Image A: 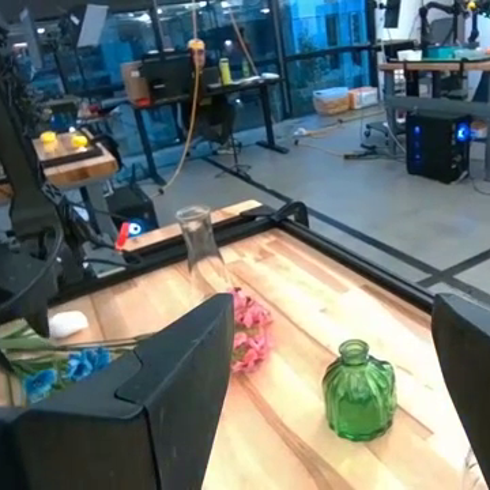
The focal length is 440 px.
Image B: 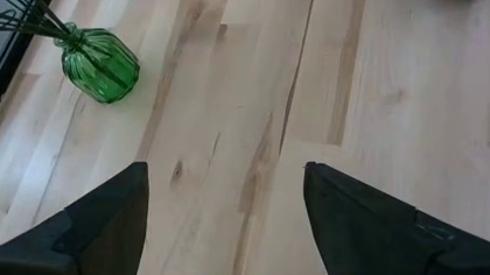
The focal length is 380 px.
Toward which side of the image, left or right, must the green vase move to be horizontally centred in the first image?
Left.

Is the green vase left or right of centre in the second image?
Left.

